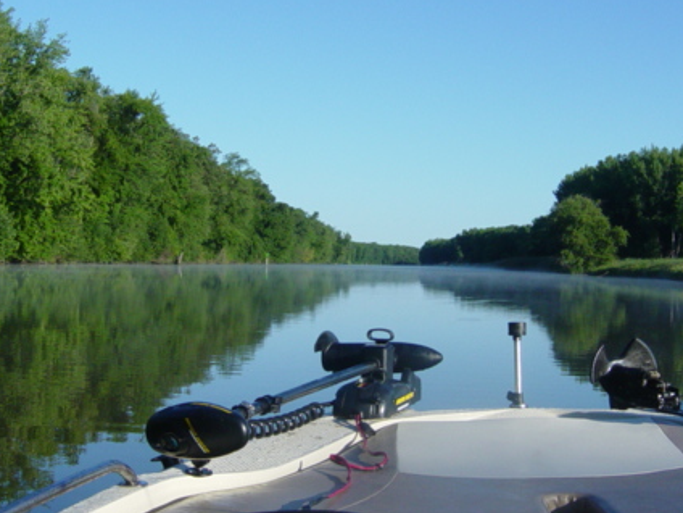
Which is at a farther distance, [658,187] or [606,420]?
[658,187]

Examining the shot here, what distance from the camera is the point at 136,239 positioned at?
51244 mm

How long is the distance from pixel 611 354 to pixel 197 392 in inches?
220

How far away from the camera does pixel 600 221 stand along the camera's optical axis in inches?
2114

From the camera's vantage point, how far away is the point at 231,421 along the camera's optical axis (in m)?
2.66

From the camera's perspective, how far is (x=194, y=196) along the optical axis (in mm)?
58049

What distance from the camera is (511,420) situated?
3.89 metres

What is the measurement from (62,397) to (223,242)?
5895 centimetres

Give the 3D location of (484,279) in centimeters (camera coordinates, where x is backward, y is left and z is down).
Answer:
(-4020, -626, 102)

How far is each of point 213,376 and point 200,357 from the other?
1345 mm

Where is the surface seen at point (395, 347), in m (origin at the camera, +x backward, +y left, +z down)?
(-4.82, -0.28, 0.47)

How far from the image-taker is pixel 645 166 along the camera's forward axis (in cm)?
6002

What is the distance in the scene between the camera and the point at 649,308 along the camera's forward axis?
1918cm

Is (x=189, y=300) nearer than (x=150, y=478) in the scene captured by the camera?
No

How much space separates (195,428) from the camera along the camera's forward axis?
2671 mm

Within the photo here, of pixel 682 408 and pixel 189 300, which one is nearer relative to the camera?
pixel 682 408

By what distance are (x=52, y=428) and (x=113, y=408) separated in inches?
28.0

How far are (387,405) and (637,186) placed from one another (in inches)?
2365

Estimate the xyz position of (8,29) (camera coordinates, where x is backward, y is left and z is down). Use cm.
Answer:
(-3798, 1373, -935)

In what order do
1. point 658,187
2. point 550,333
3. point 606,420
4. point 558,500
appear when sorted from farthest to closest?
1. point 658,187
2. point 550,333
3. point 606,420
4. point 558,500

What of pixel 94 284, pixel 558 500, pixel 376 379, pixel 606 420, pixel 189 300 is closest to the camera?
pixel 558 500

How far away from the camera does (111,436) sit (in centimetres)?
571

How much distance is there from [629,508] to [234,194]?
65.1 m
